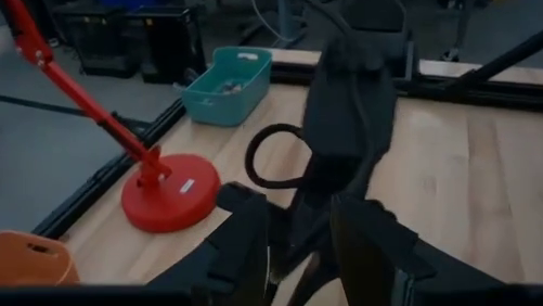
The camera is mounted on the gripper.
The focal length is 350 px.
What depth does the camera see point x=69, y=174 at in meters? Leave out the unit.
1.93

Camera distance of point x=124, y=80 in meters? Leave out the unit.
2.77

between point x=310, y=273 and point x=18, y=25 which is further from camera
point x=18, y=25

Work out how far point x=281, y=192 is from the camera's viewpoint. In meters, please. Leave out the unit.
0.52

Determine the distance from point x=124, y=80 to point x=310, y=273. In meters, please. Leave out the unit.
2.83

Say whether point x=44, y=94 is located less than 1.2 m from the camera that shot this.
no

camera to point x=292, y=39 distance pls
In meters, please. Leave out the unit.
3.06

